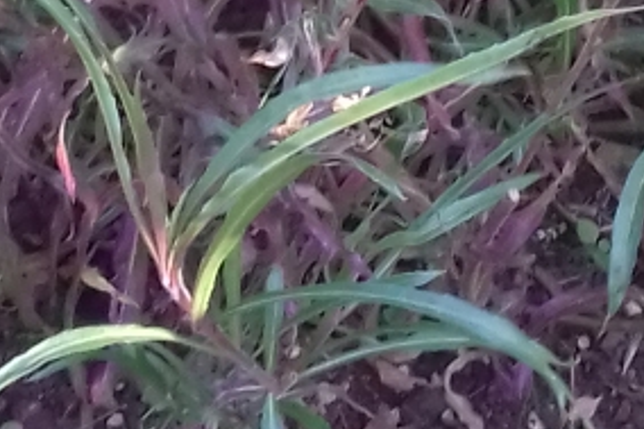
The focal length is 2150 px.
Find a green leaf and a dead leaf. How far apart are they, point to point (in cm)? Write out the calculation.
Green leaf: pixel (307, 139), depth ≈ 76.1 cm
Dead leaf: pixel (465, 409), depth ≈ 98.4 cm
Difference in the image plane ≈ 16.1 cm
Depth difference = 98.4 - 76.1 = 22.3 cm
Straight-line distance = sqrt(difference in the image plane^2 + depth difference^2) = sqrt(16.1^2 + 22.3^2) = 27.5 cm
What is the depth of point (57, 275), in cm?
97.3
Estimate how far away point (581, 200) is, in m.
1.020
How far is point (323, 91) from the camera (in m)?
0.785
